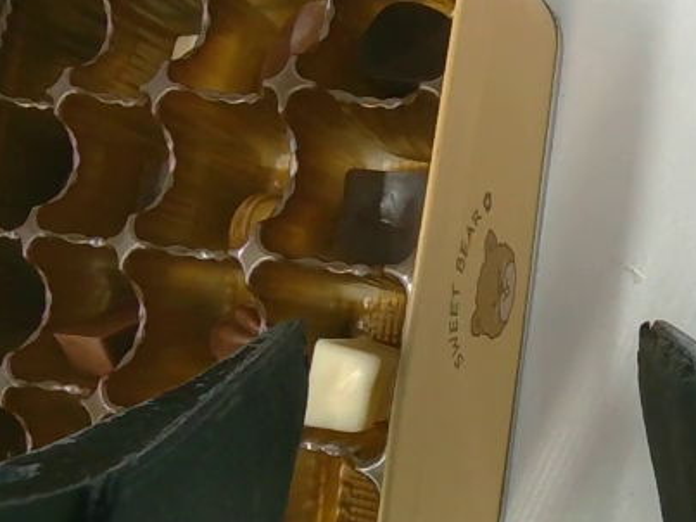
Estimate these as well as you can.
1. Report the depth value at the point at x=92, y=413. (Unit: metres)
About 0.207 metres
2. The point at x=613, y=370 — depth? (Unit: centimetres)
About 18.4 centimetres
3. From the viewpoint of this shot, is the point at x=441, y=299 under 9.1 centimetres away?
No
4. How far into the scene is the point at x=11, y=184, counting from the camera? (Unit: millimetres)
About 267 millimetres
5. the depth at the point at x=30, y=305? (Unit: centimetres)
About 26.6 centimetres
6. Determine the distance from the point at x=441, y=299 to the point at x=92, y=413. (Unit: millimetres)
About 101 millimetres
